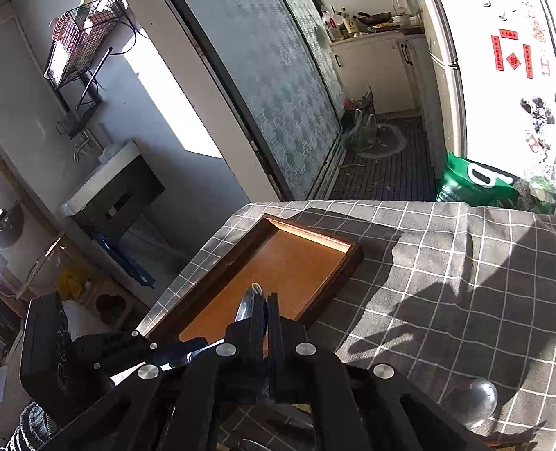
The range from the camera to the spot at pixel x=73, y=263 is 92.5 centimetres.
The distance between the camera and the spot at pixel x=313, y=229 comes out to 33.3 centimetres.
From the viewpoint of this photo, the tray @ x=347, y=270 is 27.8 centimetres away.
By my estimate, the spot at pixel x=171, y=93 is 57.1 centimetres from the camera.
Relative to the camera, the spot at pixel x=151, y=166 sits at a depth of 87.2 centimetres.
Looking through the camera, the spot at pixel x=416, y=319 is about 21.1 centimetres away.
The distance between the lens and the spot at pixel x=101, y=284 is 98.9 centimetres.
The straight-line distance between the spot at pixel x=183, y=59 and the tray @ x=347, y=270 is 67.0 centimetres.
